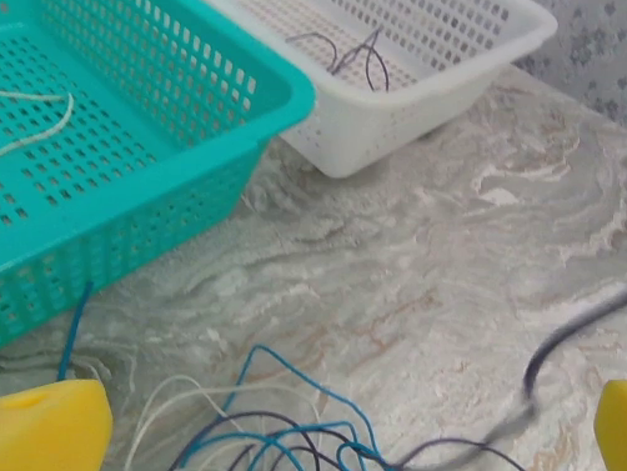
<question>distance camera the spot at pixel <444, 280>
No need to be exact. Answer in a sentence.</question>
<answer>Looking through the camera, the spot at pixel <444, 280> is about 13in away.</answer>
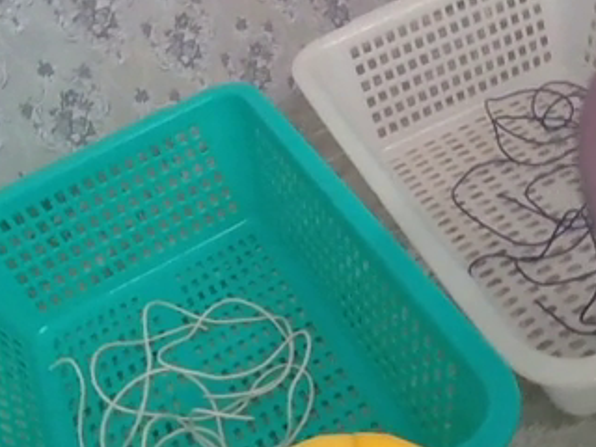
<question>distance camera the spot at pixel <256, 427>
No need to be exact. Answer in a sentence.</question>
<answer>Looking through the camera, the spot at pixel <256, 427> is about 17in away.</answer>
